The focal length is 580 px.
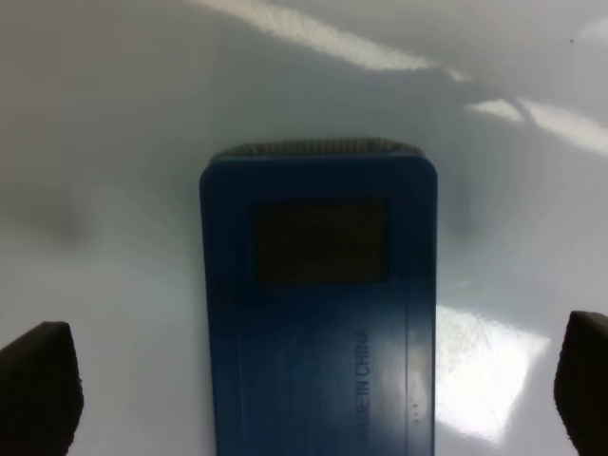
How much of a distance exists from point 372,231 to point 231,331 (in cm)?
4.1

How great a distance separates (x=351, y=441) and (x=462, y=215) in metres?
0.07

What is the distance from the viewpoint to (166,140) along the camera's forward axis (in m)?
0.15

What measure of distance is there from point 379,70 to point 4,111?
0.10 meters

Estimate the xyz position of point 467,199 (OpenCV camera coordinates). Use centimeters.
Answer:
(4.3, -0.8, 15.6)

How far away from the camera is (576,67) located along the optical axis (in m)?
0.15

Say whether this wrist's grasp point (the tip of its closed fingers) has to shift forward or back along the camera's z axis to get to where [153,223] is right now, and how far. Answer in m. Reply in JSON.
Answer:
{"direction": "forward", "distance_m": 0.037}

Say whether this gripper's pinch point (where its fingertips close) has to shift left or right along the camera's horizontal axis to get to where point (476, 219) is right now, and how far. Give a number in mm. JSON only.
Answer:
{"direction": "right", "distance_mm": 43}

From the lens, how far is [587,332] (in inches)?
4.68

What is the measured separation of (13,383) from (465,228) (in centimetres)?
11.4

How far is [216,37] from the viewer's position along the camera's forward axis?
0.483 ft

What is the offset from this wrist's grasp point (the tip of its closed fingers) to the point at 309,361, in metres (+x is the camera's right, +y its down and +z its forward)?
(-0.002, 0.002, 0.018)

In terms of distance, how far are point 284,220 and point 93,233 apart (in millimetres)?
59

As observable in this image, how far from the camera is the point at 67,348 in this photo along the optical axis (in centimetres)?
11.2

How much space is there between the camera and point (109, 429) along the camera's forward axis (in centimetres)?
16.9

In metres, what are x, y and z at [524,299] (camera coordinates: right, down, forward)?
(0.061, 0.020, 0.162)

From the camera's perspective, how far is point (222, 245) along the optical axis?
133mm

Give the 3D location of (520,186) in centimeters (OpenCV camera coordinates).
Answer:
(5.7, -1.1, 15.4)

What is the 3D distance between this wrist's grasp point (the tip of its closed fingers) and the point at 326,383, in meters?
0.02

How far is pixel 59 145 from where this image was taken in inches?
6.01

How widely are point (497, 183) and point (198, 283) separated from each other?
0.09 m

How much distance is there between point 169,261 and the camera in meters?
0.16
